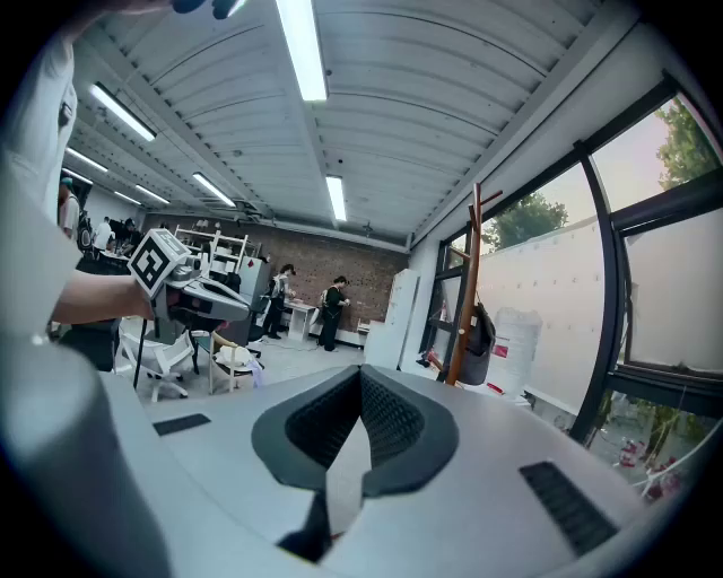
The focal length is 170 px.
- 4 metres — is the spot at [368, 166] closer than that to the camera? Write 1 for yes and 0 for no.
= 1
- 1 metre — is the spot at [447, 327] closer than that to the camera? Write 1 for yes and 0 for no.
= 0
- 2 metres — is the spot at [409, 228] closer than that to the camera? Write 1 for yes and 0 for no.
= 0
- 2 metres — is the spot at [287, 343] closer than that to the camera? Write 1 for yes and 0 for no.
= 0
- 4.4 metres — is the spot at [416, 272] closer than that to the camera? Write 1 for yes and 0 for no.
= 1
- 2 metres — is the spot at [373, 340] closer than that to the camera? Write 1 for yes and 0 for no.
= 0
